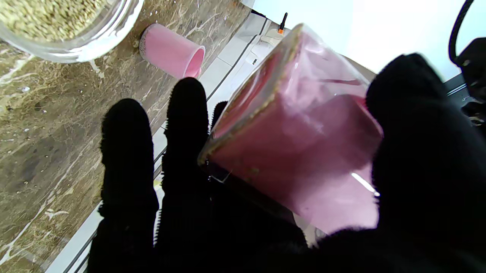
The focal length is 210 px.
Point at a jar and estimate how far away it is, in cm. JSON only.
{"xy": [68, 30], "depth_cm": 18.6}
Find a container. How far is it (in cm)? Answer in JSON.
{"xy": [299, 151], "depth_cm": 6.9}
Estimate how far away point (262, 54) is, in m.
1.045
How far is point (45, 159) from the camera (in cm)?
24.5
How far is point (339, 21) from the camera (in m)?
1.013
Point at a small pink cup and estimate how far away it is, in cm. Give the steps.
Pixel: (171, 55)
Edges: (162, 70), (180, 35)
Size in pixels = √((180 − 162)² + (70 − 35)²) = 39 px
Actual size ≈ 5.6 cm
Distance = focal length × actual size / size in pixels = 210 × 5.6 / 39 = 30.2 cm
